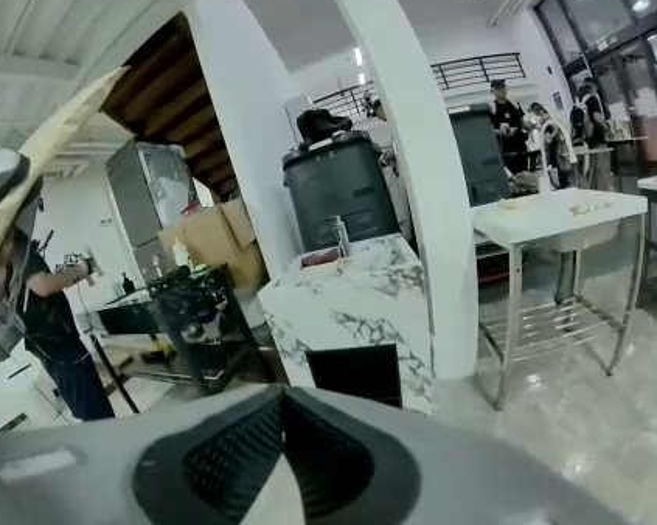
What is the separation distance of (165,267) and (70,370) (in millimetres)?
817

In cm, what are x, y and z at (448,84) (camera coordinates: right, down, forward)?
(275.1, -381.0, 433.4)

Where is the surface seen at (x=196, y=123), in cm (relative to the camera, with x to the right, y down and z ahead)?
(-138.1, -156.4, 210.2)

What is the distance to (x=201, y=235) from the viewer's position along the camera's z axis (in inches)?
46.44

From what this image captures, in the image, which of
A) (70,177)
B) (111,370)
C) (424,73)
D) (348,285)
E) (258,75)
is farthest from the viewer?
(70,177)

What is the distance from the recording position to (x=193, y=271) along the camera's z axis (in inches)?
46.85

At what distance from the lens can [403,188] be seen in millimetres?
1770

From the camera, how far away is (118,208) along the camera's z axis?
1.546 meters

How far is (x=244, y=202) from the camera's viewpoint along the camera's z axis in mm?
1312

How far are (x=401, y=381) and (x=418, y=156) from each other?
32.39 inches

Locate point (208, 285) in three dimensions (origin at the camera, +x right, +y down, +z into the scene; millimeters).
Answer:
(-575, 109, 1034)

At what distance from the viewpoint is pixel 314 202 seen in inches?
52.60

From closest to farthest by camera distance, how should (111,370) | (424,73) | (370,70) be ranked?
(424,73) < (370,70) < (111,370)

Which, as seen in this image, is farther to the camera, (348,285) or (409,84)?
(409,84)

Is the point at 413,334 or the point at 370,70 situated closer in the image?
the point at 413,334

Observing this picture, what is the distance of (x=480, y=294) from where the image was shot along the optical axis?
131.2cm

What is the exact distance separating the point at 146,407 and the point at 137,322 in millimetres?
1055

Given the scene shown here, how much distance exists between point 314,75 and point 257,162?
471.8 cm

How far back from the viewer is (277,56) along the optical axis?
2.759 m

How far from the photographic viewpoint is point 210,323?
153.8 cm

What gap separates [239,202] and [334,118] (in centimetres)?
80.8

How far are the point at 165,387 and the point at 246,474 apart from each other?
209.9 centimetres

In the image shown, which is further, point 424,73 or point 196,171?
point 196,171
